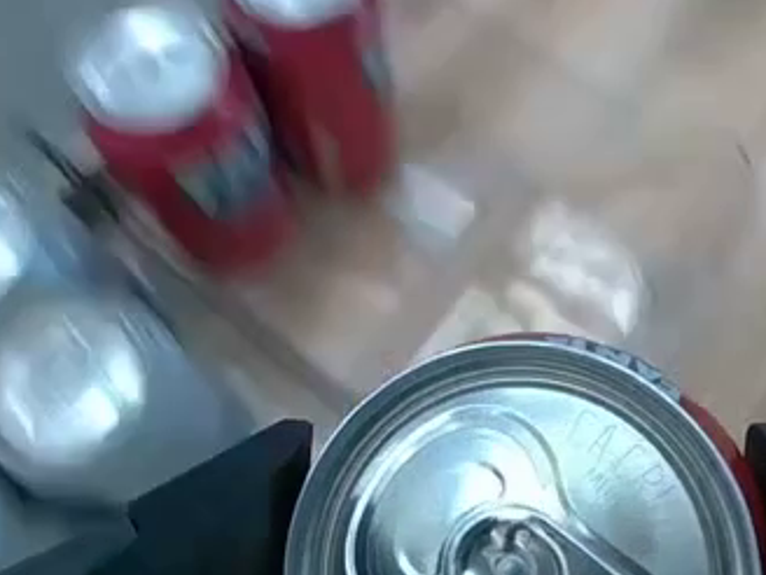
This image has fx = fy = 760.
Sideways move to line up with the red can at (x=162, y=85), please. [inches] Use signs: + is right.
-4.6
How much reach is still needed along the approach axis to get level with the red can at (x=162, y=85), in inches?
7.2
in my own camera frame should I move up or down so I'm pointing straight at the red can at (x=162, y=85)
up
